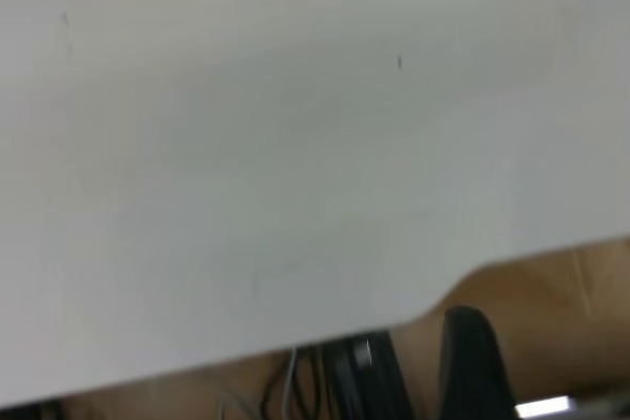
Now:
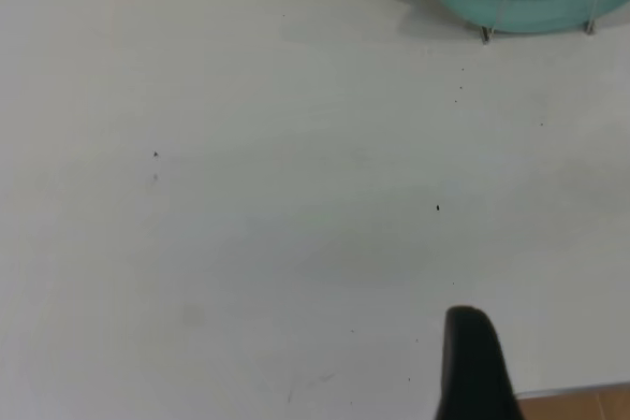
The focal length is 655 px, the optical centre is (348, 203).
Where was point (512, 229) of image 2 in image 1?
[483, 79]
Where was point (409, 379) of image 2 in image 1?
[379, 253]
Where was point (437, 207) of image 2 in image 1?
[399, 60]
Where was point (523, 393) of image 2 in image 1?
[496, 260]
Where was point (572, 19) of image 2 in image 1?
out of view
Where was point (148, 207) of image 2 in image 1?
[68, 86]
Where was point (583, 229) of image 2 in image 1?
[560, 72]
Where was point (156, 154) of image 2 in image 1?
[65, 19]
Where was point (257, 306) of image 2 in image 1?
[209, 191]
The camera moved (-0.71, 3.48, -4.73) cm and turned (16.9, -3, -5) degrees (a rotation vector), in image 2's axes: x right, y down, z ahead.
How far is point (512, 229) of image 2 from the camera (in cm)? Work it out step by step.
In image 1: (483, 79)
Lens distortion: small
Corrected for the turn = (483, 79) rotated by (-16.9, 3, 5) degrees = (520, 287)
Parallax in y = 287 - 229 = 58 px
Pixels from centre = 287 - 203 = 84 px
Depth = (focal length * move down - pixels from centre * move ahead) / parallax = (655 * 3.48 - 84 * (-4.73)) / 58 = (2279.4 - (-397.32)) / 58 = 2676.72 / 58 = 46.2 cm
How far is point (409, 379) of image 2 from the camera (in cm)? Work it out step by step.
In image 1: (379, 253)
Lens distortion: small
Corrected for the turn = (379, 253) rotated by (-16.9, 3, 5) degrees = (403, 463)
Parallax in y = 463 - 379 = 84 px
Pixels from centre = 463 - 203 = 260 px
Depth = (focal length * move down - pixels from centre * move ahead) / parallax = (655 * 3.48 - 260 * (-4.73)) / 84 = (2279.4 - (-1229.8)) / 84 = 3509.2 / 84 = 41.8 cm
